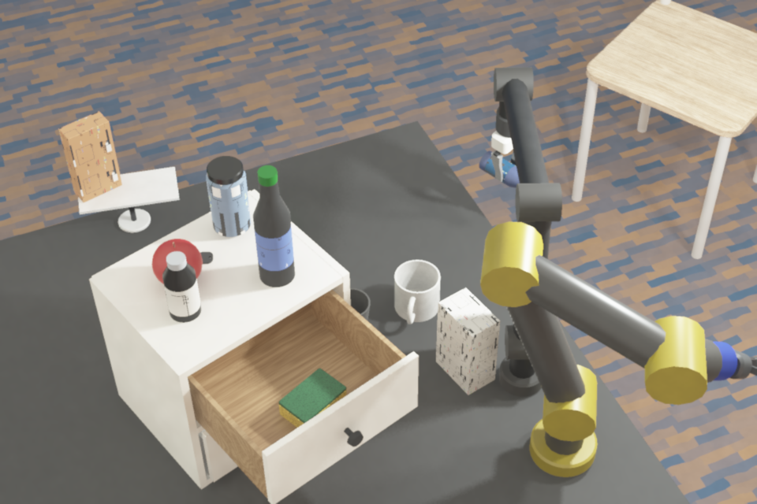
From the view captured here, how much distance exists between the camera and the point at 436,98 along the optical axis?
3895 millimetres

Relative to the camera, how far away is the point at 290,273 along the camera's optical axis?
206.1 centimetres

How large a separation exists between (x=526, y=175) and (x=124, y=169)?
6.204 ft

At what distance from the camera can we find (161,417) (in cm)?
214.5

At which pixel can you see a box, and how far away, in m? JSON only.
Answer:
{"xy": [467, 340], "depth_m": 2.205}

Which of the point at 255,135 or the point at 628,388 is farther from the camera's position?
the point at 255,135

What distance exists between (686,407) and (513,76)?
1132 millimetres

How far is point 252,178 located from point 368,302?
0.531 meters

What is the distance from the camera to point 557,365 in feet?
6.567

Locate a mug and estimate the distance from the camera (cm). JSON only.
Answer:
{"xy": [417, 290], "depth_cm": 248.0}

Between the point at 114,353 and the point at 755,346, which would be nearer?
the point at 114,353

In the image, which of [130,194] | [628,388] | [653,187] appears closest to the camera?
[130,194]

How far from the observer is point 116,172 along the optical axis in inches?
99.99

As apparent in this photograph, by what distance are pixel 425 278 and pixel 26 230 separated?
4.939ft

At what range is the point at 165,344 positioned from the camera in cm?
198.3

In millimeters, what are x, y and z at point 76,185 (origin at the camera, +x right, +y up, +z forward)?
(-611, 135, 2519)

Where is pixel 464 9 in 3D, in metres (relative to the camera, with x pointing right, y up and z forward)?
(0.290, 0.825, 4.230)

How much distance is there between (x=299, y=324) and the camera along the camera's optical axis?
2.205 meters

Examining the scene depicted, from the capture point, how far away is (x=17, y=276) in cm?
252.4
